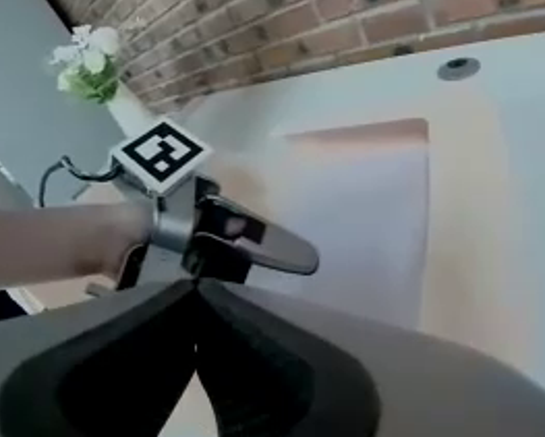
how far away is the paper seen at (371, 218) from the camera in this shot
approx. 12.0 inches
In the actual world, the paper seen at (371, 218) is how far from point (162, 110)?
approx. 39.7 inches
Identify whichever of point (334, 208) and point (21, 96) lies farther from the camera.
point (21, 96)
distance point (282, 266) and point (334, 208)
approx. 4.4 inches
Point (282, 266) or point (73, 83): which one is nearer the camera?
point (282, 266)
